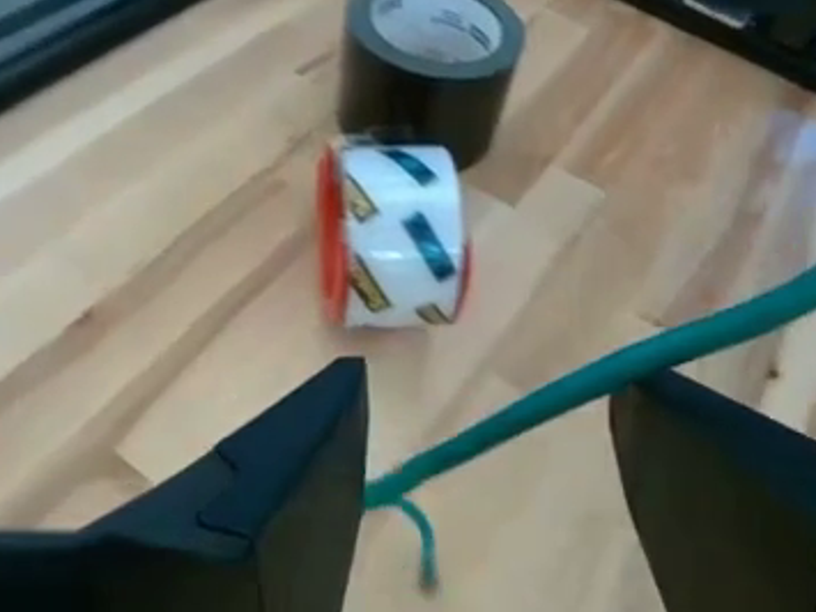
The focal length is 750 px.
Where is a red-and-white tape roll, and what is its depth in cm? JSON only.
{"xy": [389, 194], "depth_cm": 31.8}
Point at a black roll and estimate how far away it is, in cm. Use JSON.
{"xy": [435, 33], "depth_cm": 44.4}
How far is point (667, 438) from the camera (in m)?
0.085
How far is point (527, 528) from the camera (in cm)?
33.0
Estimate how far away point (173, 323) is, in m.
0.366
